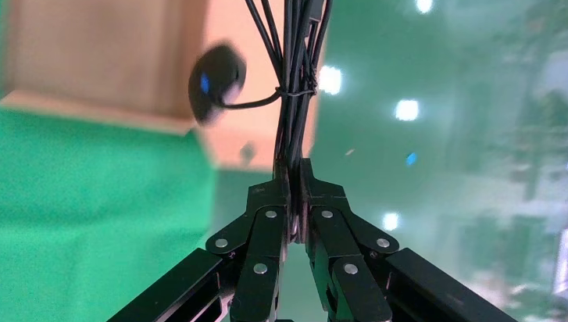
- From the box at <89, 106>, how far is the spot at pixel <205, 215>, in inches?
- I'd say 7.5 inches.
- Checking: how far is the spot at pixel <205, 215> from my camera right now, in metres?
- Depth: 0.449 metres.
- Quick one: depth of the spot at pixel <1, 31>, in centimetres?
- 29.8 centimetres.
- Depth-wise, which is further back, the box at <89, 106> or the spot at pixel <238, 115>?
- The spot at pixel <238, 115> is deeper.
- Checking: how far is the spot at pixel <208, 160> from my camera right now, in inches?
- Roughly 17.5 inches from the viewpoint.
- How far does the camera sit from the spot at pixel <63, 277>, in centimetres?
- I'd estimate 34.9 centimetres.
